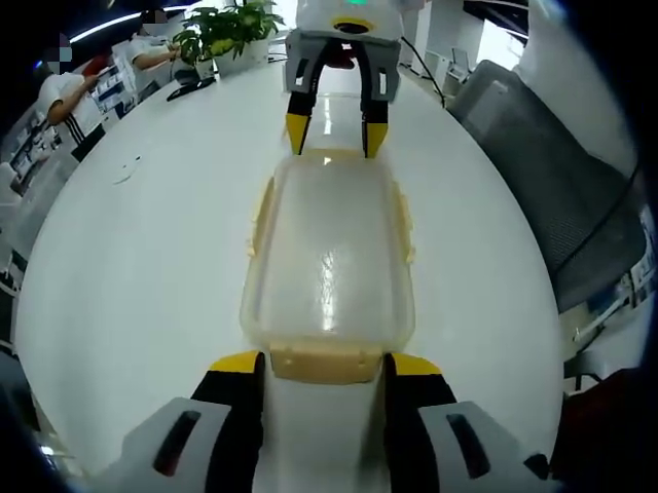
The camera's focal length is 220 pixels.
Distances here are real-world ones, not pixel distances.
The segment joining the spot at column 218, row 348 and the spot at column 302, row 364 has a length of 2.4 inches.
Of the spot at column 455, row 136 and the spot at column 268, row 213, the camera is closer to the spot at column 268, row 213.
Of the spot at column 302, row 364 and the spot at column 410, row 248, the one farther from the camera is the spot at column 410, row 248.
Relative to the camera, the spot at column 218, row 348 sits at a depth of 4.9 inches.
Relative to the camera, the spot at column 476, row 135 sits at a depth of 12.0 inches.
